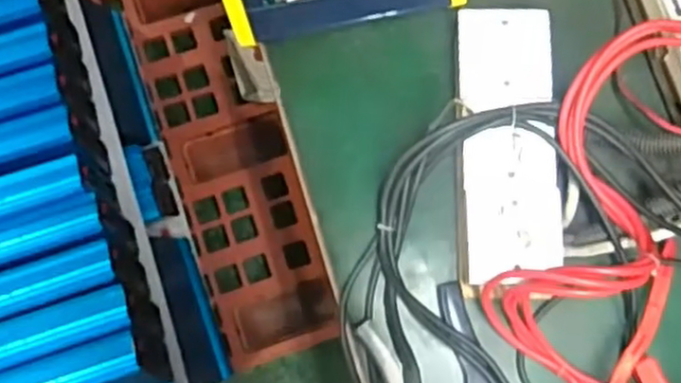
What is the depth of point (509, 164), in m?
0.67
